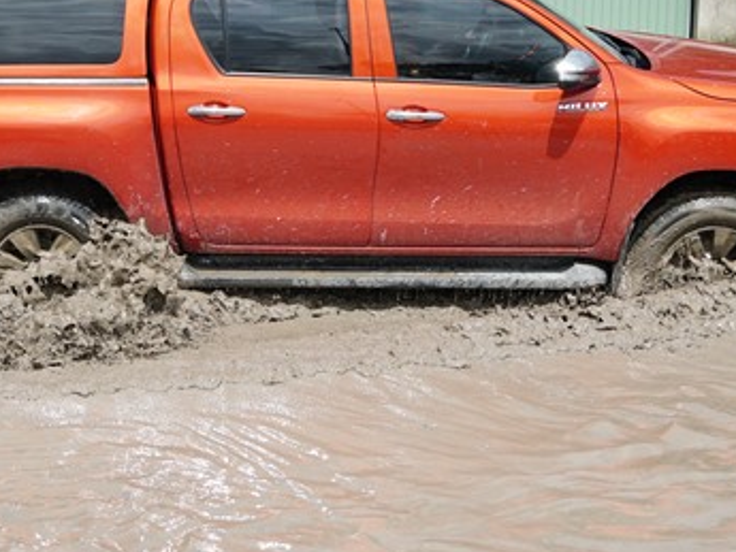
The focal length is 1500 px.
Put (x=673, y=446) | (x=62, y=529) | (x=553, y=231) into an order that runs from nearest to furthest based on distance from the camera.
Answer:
(x=62, y=529), (x=673, y=446), (x=553, y=231)

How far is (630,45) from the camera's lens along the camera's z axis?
25.3 feet

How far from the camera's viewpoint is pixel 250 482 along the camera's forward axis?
526 centimetres

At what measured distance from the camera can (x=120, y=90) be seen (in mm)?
6641

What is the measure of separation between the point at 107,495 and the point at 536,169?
2.66 metres

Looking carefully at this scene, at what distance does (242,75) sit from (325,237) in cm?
82

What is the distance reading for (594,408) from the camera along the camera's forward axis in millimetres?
6169

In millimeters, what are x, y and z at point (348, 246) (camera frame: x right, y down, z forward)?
(-91, -136, 6852)

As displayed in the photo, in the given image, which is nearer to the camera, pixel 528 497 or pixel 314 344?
pixel 528 497

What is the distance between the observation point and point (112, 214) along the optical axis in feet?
22.2

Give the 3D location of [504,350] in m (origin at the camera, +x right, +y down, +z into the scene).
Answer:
(0.57, 0.32, 6.70)

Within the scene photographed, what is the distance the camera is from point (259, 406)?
19.6 feet

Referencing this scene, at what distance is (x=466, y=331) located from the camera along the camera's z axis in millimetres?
6851

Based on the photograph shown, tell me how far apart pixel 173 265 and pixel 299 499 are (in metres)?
1.78

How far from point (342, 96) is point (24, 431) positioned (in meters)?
2.15

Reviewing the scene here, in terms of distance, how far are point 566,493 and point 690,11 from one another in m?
10.2

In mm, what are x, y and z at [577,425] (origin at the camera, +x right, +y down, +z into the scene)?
(781, 565, 5998)

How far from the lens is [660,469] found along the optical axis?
5637mm

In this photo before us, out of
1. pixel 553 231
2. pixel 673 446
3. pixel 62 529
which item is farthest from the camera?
pixel 553 231

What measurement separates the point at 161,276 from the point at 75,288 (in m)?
0.38

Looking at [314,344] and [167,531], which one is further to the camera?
[314,344]

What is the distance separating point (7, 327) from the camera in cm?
636

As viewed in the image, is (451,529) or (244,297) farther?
(244,297)
